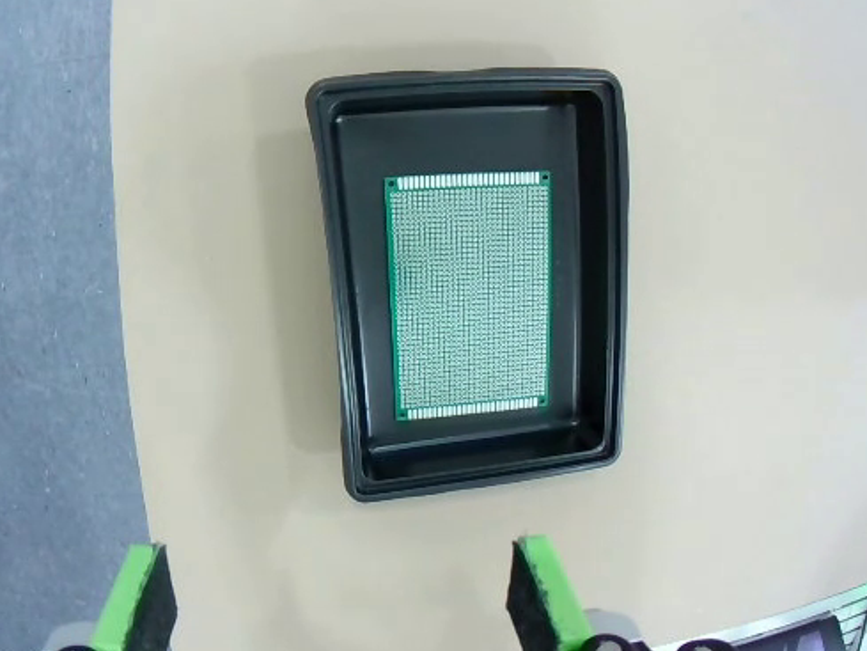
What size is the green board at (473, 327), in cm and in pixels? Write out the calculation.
Physical size ≈ 11.8 cm
Endpoints: (467, 175), (477, 412)
Size in pixels = √((477 − 467)² + (412 − 175)²) = 237 px
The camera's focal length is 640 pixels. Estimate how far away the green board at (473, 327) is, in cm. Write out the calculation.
Depth = focal length × physical size / size in pixels = 640 × 11.8 / 237 = 31.9 cm
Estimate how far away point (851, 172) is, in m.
0.290
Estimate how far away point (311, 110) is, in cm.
24.2
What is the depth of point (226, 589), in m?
0.348
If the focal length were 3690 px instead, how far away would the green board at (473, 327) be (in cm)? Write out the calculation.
Depth = focal length × physical size / size in pixels = 3690 × 11.8 / 237 = 183.7 cm
